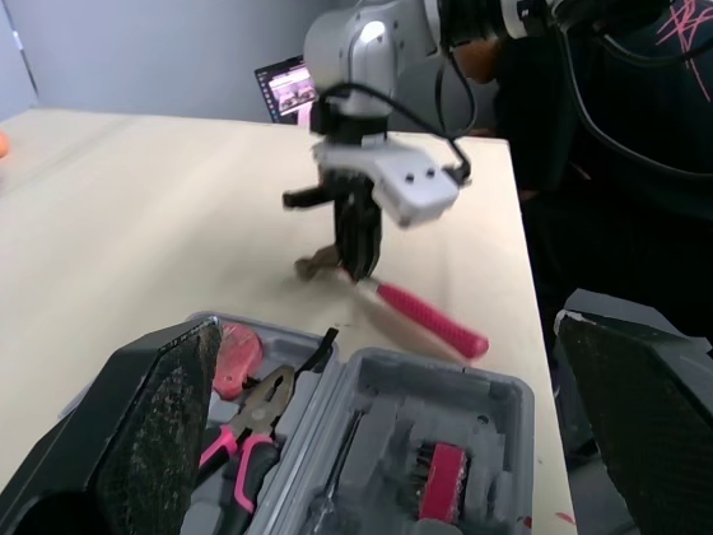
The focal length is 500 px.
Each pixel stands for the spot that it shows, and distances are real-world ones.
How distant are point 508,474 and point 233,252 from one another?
302 mm

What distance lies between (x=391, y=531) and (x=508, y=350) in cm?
16.3

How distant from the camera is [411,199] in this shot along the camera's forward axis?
292 millimetres

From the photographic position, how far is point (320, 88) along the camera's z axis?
0.329 m

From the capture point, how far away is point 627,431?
3.09 inches

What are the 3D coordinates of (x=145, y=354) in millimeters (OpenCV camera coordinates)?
(-31, 13, 72)

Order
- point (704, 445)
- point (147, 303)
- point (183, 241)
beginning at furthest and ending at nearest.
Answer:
point (183, 241) → point (147, 303) → point (704, 445)

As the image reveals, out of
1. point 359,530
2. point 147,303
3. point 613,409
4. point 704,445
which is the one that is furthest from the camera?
point 147,303

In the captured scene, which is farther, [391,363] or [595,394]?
[391,363]

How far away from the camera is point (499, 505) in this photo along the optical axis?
24.3 cm

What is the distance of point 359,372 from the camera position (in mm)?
319

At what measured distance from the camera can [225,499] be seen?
0.791 feet

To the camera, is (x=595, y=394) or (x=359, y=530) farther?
(x=359, y=530)

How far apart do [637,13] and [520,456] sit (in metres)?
0.253

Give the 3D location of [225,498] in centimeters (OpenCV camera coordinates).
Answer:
(-6.5, 11.6, 24.2)

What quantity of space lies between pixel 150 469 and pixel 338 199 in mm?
297

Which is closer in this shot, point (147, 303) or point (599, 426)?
point (599, 426)

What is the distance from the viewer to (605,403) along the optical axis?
0.279ft

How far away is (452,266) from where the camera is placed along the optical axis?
43.8 cm

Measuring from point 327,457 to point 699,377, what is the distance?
0.729ft

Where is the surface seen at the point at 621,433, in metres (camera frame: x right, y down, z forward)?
(0.043, 0.027, 0.080)

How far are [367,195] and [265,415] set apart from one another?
0.159 m

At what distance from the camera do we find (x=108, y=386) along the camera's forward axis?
6.6 cm
